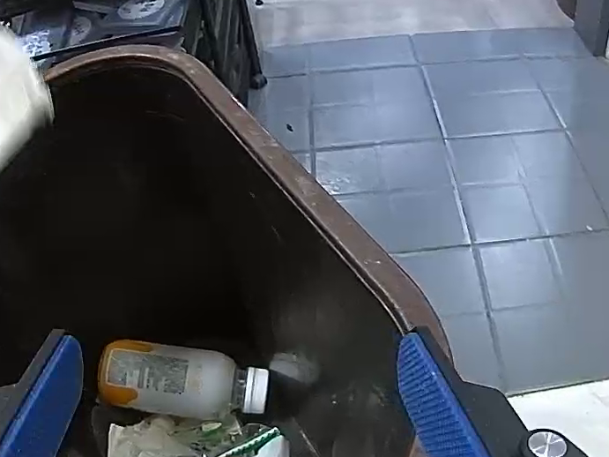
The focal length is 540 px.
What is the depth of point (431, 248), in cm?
95.4
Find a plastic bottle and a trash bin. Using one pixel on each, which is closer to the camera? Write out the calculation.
Plastic bottle: pixel (140, 377), depth ≈ 42.8 cm
Trash bin: pixel (154, 213), depth ≈ 38.1 cm
Comparison: 38.1 < 42.8
Closer: trash bin
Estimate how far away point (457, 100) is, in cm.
123.5
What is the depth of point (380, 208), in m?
1.047
